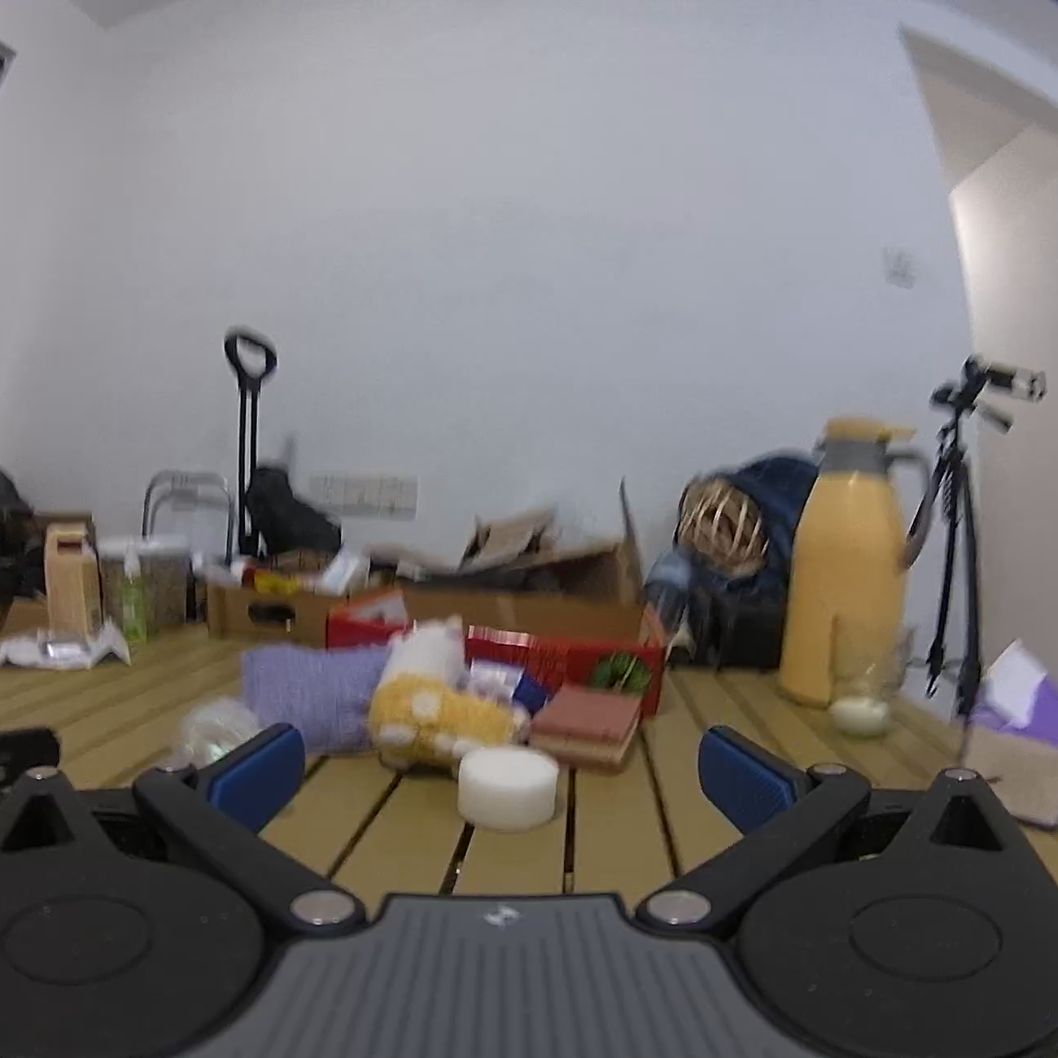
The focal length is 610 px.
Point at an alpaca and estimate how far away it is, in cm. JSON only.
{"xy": [434, 709], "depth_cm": 39.7}
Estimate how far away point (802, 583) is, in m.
0.601
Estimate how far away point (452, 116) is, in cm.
120.1
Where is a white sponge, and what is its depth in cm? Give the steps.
Pixel: (509, 786)
Endpoints: (457, 789), (557, 789)
Span in the image = 557 - 457 = 100 px
True span ≈ 5.9 cm
Distance = focal length * true span / span in the image = 610 * 5.9 / 100 = 36.0 cm
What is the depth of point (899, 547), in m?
0.539
